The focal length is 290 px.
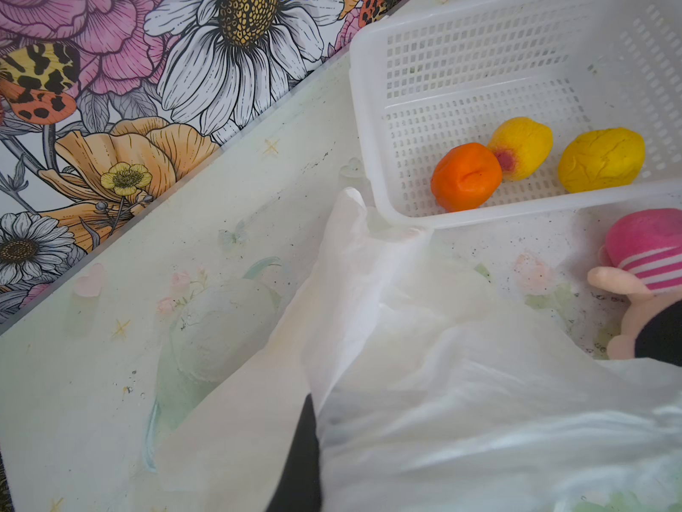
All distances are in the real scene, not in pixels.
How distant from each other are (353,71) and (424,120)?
140mm

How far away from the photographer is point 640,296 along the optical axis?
0.990 feet

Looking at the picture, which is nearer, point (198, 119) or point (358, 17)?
point (198, 119)

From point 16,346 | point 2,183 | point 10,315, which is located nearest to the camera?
point 2,183

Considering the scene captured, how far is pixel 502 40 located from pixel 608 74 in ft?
0.506

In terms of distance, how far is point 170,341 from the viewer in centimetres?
37.7

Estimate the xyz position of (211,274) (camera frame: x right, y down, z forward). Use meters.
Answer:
(-0.185, 0.024, 0.398)

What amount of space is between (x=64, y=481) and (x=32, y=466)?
5.4 centimetres

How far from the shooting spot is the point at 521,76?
0.426 metres

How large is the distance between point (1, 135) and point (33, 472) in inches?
15.18

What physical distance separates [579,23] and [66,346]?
808mm

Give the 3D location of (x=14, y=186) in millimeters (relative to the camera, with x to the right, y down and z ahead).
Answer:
(-398, -78, 321)

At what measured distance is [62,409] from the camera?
36.6 centimetres

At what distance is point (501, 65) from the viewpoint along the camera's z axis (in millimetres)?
413

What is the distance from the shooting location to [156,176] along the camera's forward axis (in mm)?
440

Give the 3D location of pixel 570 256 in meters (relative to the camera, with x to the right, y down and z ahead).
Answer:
(0.269, 0.000, 0.358)

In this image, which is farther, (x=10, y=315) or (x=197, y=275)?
(x=10, y=315)

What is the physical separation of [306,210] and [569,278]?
13.01 inches

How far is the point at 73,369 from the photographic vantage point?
37.9 cm

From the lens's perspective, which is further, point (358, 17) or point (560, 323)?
point (358, 17)

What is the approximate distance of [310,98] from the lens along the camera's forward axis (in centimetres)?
46.8

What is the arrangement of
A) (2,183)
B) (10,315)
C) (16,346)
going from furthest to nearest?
(10,315)
(16,346)
(2,183)

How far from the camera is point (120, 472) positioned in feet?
1.110
